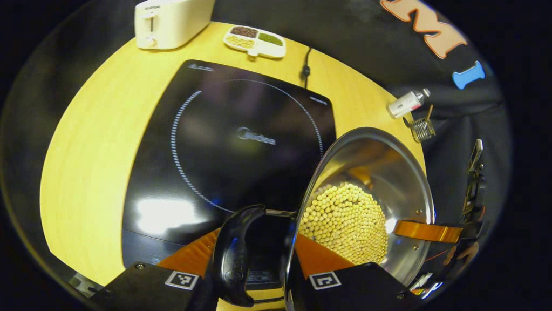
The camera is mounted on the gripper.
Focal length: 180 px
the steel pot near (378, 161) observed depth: 8in
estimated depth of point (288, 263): 3in
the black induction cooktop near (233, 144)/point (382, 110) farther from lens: Point (382, 110)
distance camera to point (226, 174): 7in
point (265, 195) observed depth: 7in
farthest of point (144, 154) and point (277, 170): Point (277, 170)
